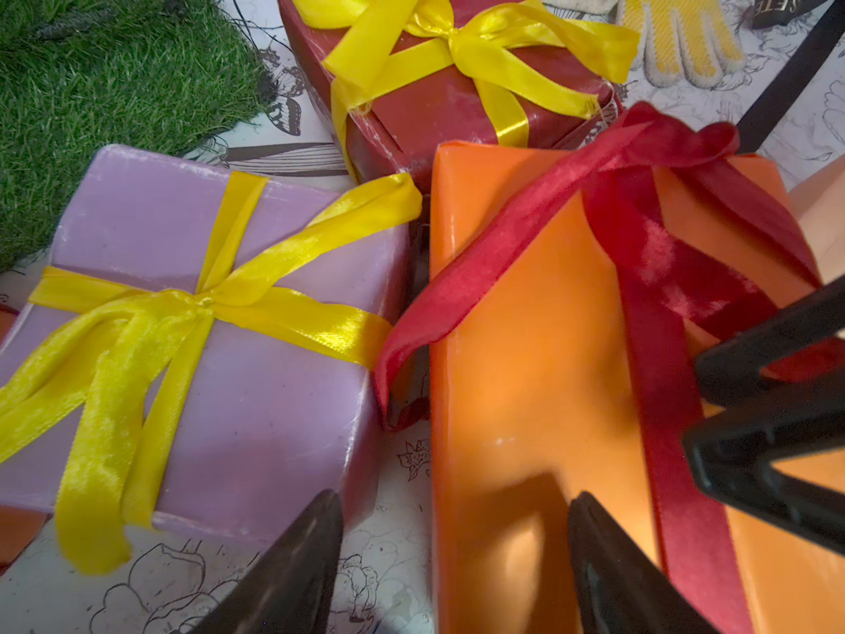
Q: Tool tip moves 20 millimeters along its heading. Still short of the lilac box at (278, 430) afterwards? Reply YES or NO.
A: YES
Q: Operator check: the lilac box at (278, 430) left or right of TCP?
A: left
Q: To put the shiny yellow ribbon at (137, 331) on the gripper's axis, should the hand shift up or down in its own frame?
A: up
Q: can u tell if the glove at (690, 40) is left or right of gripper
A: right
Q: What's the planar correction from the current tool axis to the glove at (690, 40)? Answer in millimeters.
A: right 209 millimeters, up 146 millimeters
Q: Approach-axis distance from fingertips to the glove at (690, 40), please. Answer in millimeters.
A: roughly 321 millimeters
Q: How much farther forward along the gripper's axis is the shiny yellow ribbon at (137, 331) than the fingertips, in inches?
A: roughly 1.6 inches
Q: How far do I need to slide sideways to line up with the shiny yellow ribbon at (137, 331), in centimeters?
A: left 10.6 centimeters
